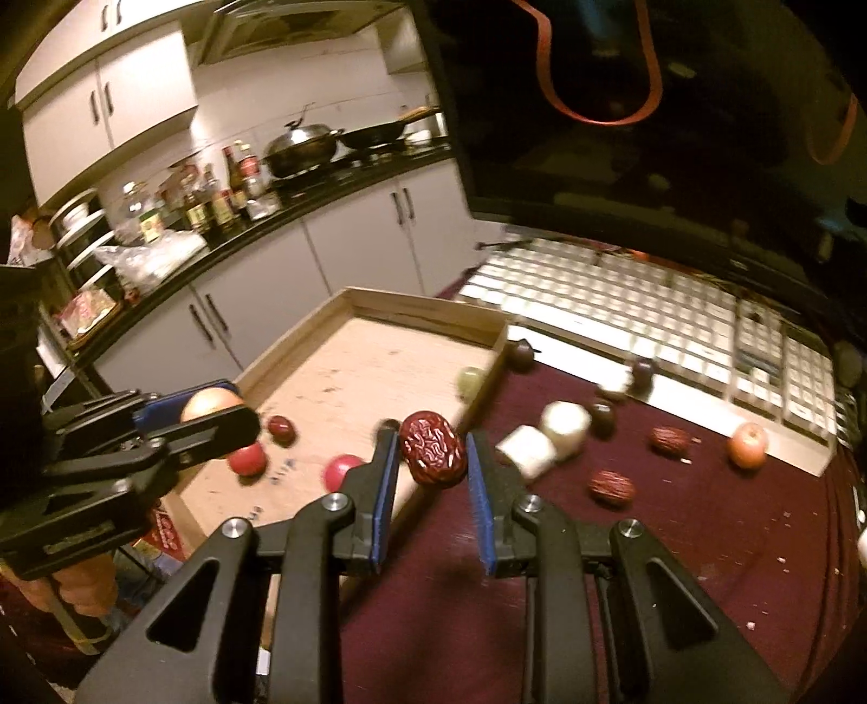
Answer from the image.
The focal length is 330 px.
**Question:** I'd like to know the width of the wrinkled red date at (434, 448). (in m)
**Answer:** 0.021

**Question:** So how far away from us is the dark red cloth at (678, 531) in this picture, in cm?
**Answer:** 14.7

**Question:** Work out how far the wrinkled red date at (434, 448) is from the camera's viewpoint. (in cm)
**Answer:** 11.5

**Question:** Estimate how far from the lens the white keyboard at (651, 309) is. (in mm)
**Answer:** 259

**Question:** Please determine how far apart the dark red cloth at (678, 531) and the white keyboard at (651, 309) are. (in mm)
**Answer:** 198

